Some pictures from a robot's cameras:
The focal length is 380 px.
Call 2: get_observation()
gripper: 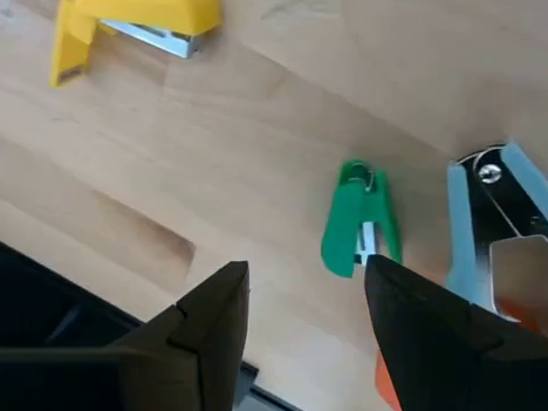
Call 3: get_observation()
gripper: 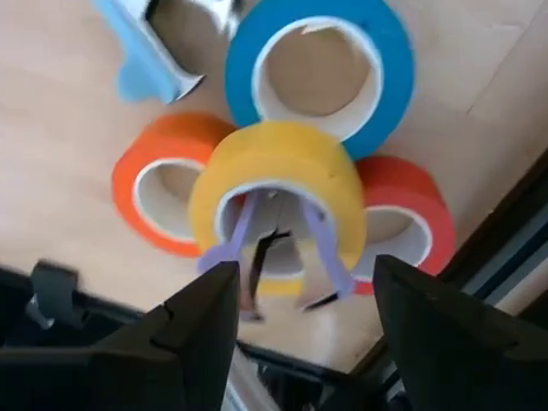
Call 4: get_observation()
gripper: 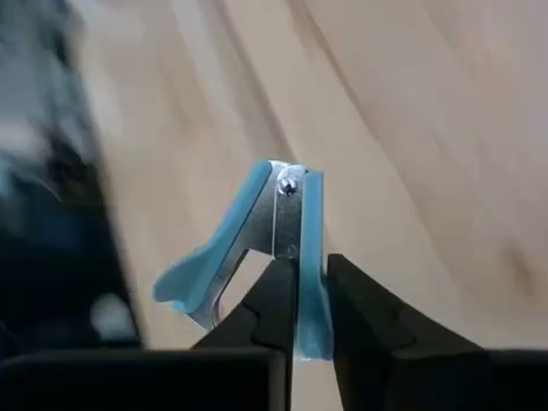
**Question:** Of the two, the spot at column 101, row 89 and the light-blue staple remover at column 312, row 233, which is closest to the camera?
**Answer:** The light-blue staple remover at column 312, row 233.

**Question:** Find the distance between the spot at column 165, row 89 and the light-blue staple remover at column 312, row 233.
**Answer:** Approximately 9.3 inches.

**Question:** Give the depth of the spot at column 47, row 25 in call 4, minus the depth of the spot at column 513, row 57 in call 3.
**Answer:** 11.1 inches.

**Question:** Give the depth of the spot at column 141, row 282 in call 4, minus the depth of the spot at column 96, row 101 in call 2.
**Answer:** 6.2 inches.

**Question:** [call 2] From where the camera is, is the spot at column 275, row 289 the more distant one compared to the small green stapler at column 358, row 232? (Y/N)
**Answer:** Y.

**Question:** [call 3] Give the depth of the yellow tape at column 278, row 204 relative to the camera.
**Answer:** Approximately 5.0 inches.

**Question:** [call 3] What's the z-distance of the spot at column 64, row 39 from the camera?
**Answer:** Approximately 5.8 inches.

